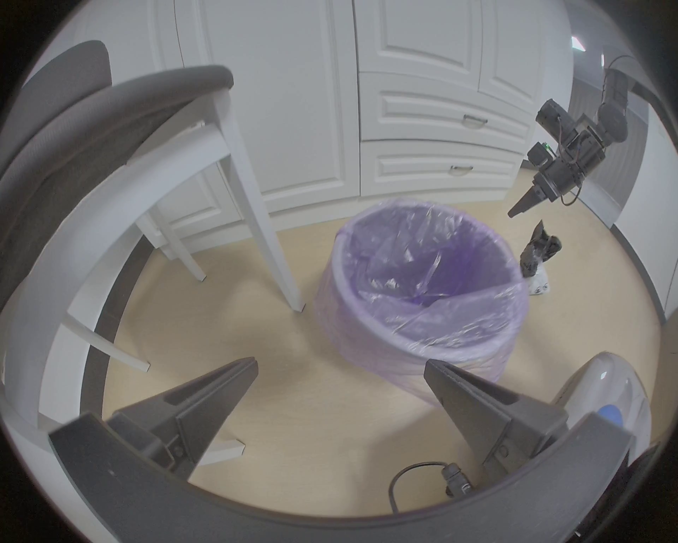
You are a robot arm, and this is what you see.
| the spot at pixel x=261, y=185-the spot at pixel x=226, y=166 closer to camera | The spot at pixel x=226, y=166 |
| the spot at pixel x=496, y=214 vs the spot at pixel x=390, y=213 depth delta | 37.7 centimetres |
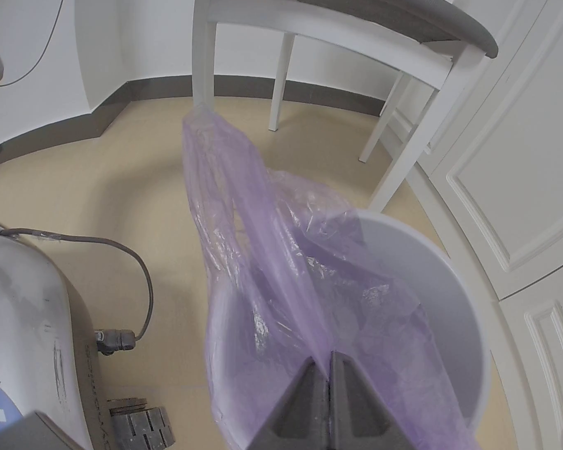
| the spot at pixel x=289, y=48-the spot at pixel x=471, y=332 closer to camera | The spot at pixel x=471, y=332 |
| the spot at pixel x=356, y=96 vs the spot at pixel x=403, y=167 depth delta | 62.0 centimetres |
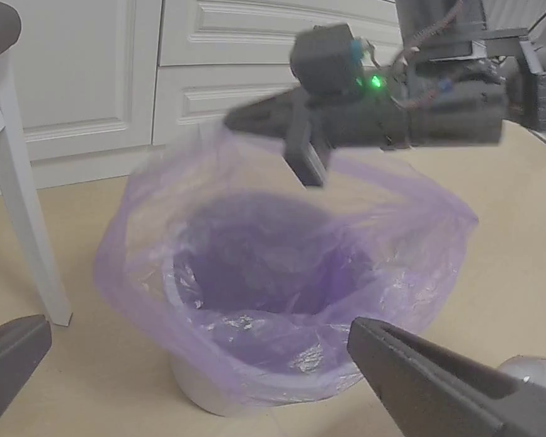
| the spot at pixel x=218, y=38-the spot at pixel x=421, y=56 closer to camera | The spot at pixel x=421, y=56 |
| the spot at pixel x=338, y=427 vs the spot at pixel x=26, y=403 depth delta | 12.3 centimetres |
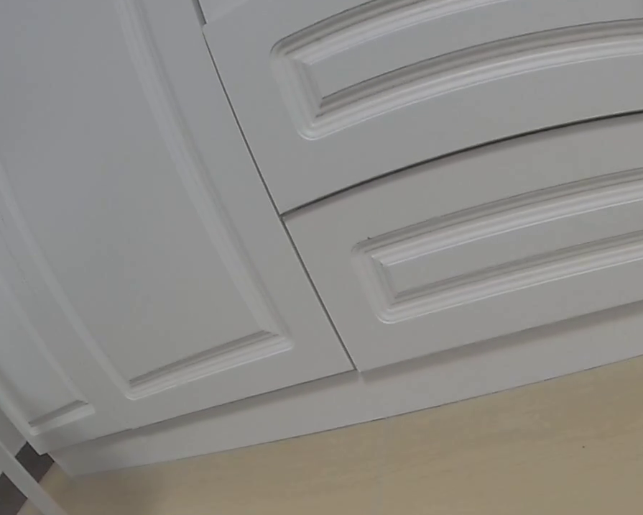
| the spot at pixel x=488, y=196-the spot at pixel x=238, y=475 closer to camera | The spot at pixel x=488, y=196 |
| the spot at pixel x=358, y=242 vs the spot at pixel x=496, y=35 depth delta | 9.2 centimetres |
